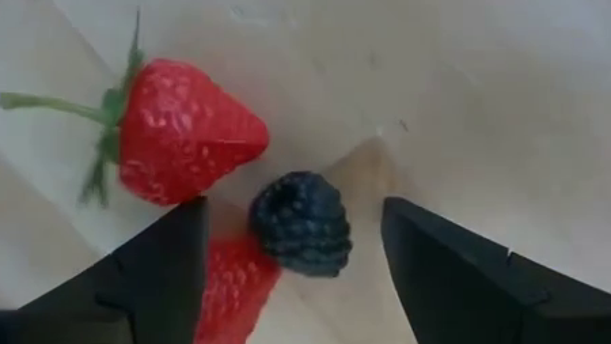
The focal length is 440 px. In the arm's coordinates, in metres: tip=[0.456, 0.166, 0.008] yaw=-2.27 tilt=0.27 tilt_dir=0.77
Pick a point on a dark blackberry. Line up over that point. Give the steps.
Dark blackberry: pixel (300, 223)
Where the gripper would land: (308, 217)
Offset right in the picture ≈ -0.001 m
Offset up in the picture ≈ 0.001 m
Picture right, in the arm's axes = (cos(yaw), sin(yaw)) = (cos(-2.27), sin(-2.27)) = (-0.644, -0.765)
Picture up, in the arm's axes = (-sin(yaw), cos(yaw)) = (0.765, -0.644)
Move = offset right × picture right + offset up × picture up = -0.001 × (-0.644, -0.765) + 0.001 × (0.765, -0.644) = (0.001, 0.000) m
Target = tip + move = (0.456, 0.166) + (0.001, 0.000) = (0.457, 0.166) m
Length of the move = √(0.001² + 0.000²) = 0.001 m
Lined up already (within 0.02 m)? 0.001 < 0.02, so yes
